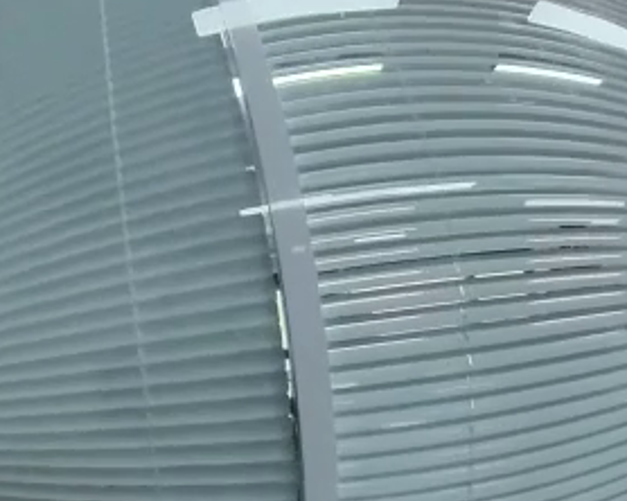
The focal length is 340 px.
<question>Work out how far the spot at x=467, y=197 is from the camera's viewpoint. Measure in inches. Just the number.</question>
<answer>13.7</answer>
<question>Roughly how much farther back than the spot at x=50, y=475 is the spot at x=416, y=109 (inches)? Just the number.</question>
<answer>5.7</answer>
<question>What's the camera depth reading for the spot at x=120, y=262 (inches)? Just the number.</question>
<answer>11.4</answer>
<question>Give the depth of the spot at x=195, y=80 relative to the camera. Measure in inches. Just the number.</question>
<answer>13.9</answer>
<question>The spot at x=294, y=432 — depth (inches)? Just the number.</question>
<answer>10.5</answer>
